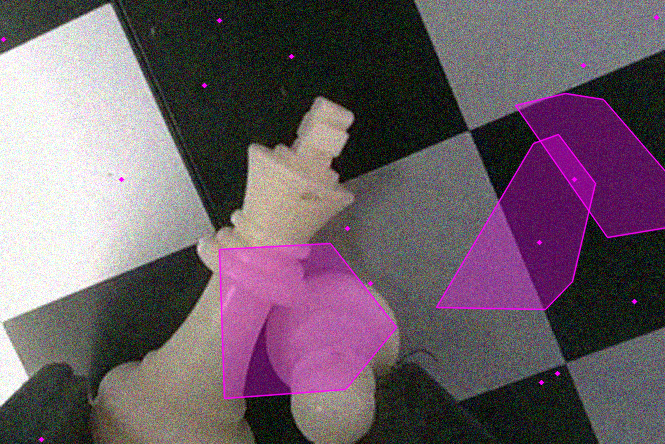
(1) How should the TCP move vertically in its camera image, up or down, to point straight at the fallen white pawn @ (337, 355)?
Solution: up
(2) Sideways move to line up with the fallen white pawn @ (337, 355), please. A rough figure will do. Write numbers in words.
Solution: right by one centimetre
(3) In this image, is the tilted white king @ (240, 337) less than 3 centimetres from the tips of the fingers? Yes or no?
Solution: yes
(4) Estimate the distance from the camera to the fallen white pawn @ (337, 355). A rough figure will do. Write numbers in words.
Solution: eight centimetres
